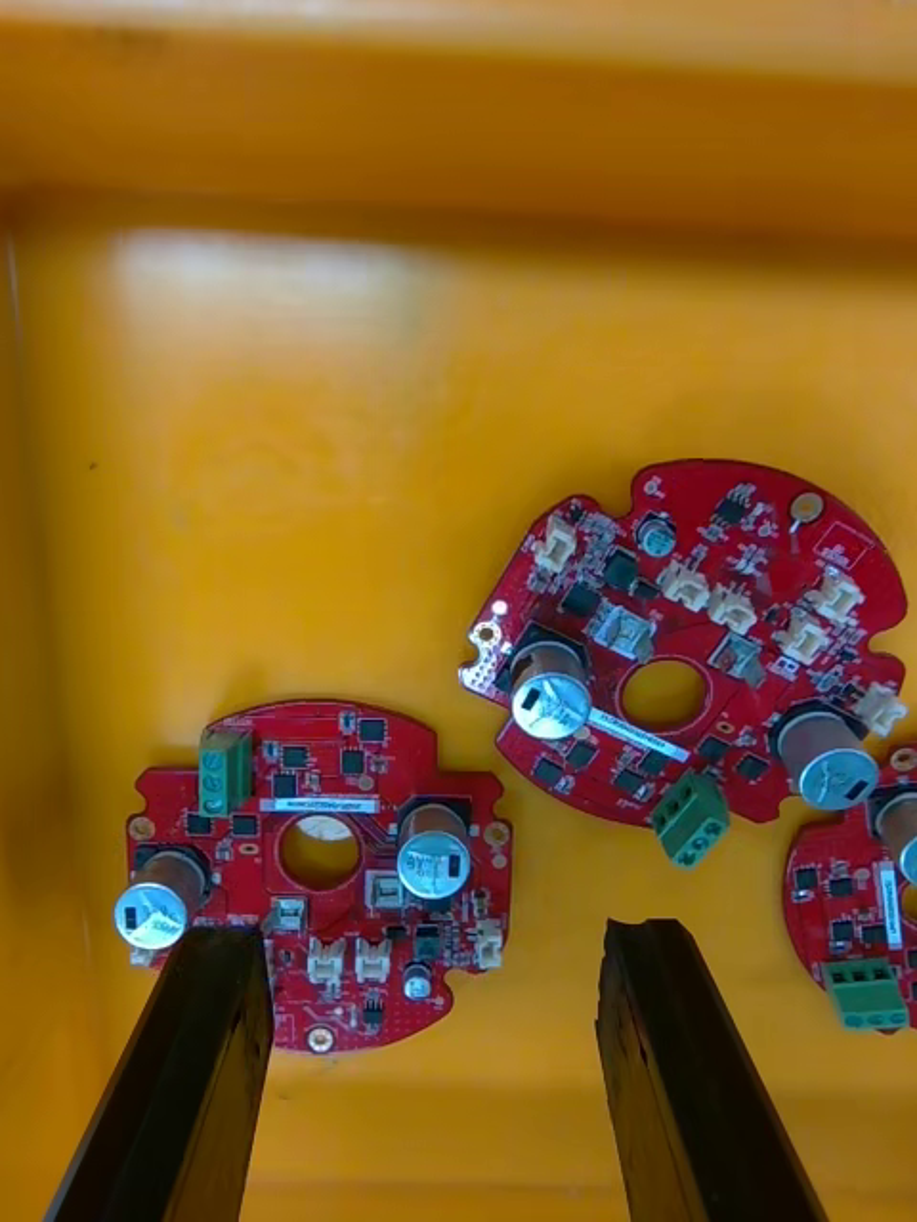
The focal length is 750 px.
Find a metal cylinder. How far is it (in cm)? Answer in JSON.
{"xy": [826, 760], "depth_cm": 15.5}
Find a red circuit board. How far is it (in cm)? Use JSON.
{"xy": [247, 871], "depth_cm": 18.0}
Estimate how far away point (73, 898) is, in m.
0.19
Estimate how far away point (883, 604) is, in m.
0.15
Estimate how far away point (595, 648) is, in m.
0.17
